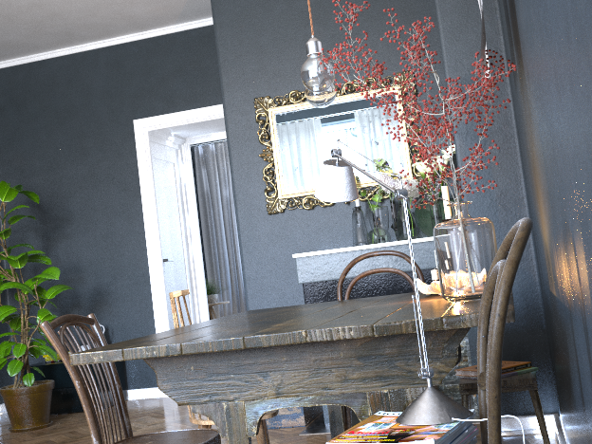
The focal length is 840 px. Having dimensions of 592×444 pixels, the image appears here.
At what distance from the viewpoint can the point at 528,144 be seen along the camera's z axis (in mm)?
3021

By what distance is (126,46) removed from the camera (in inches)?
275

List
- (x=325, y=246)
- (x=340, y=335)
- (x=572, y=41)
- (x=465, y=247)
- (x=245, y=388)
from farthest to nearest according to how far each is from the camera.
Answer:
(x=325, y=246) > (x=465, y=247) > (x=245, y=388) > (x=340, y=335) > (x=572, y=41)

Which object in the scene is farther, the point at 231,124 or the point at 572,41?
the point at 231,124

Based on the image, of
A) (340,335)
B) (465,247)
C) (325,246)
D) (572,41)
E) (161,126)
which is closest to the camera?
(572,41)

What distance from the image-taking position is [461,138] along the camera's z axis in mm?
4094

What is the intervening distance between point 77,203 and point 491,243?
17.1ft

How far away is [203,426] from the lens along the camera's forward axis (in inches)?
122

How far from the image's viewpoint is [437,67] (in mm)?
5224

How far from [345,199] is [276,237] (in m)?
3.28

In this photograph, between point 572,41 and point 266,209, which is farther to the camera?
point 266,209

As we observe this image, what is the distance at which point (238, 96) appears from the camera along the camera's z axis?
5534 millimetres

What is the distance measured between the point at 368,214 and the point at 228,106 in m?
1.23

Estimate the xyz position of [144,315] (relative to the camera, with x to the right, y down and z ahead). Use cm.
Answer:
(-124, 77, 687)

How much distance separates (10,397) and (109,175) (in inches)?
80.8

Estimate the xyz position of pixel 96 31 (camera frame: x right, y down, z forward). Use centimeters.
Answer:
(-163, -155, 676)

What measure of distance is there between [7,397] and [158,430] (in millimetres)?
1288

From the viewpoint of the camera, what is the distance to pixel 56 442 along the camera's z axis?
204 inches

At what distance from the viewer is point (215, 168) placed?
11618mm

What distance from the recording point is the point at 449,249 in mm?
2445

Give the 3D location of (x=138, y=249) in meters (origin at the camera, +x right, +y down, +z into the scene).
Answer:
(-1.30, 0.23, 6.90)

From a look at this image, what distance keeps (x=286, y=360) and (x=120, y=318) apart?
4.94 meters

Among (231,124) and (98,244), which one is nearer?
(231,124)
